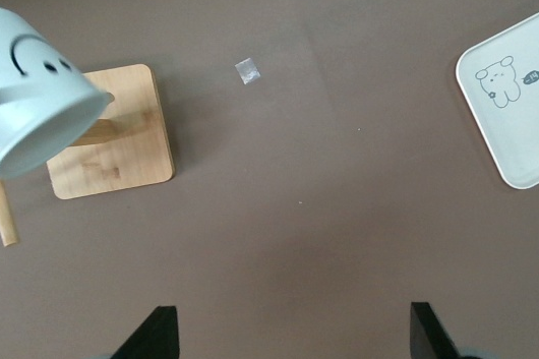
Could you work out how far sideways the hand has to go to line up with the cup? left by 171 mm
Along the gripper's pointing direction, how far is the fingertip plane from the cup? 101 mm
